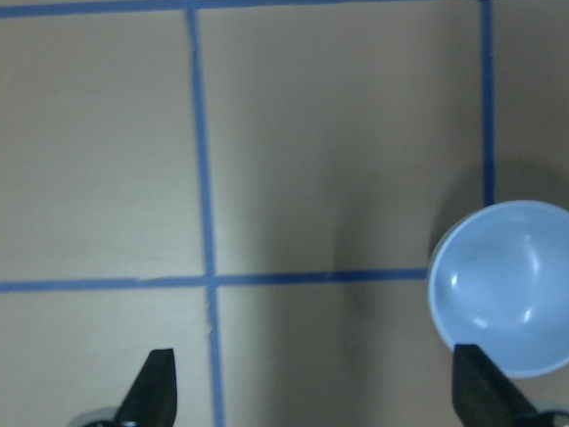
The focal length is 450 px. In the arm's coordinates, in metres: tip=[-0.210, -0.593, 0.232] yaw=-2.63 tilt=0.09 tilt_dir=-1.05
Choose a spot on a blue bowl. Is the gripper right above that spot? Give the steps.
Blue bowl: pixel (506, 290)
Going straight down, the gripper lands at: (292, 253)
Gap right in the picture: about 0.181 m
Gap up in the picture: about -0.034 m
Picture right, in the arm's axes = (cos(yaw), sin(yaw)) = (cos(-2.63), sin(-2.63)) = (-0.872, -0.490)
Picture up, in the arm's axes = (-sin(yaw), cos(yaw)) = (0.490, -0.872)
Move = gap right * picture right + gap up * picture up = 0.181 * (-0.872, -0.490) + (-0.034) * (0.490, -0.872) = (-0.174, -0.059) m
Target = tip + move = (-0.210, -0.593) + (-0.174, -0.059) = (-0.384, -0.652) m
Distance to move = sqrt((-0.174)^2 + (-0.059)^2) = 0.184 m
Lined up (within 0.02 m)? 0.184 >= 0.02, so no
